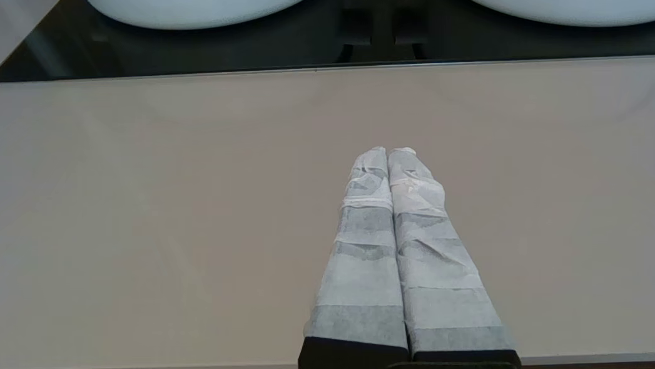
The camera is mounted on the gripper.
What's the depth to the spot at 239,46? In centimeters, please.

42.7 centimeters

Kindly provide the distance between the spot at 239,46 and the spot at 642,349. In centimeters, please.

41.4 centimeters

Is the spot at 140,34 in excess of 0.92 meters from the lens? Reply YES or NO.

NO

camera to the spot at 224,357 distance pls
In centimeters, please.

22.5 centimeters

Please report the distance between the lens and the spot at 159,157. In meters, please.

0.332 meters

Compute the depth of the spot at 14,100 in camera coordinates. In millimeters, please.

398 millimeters

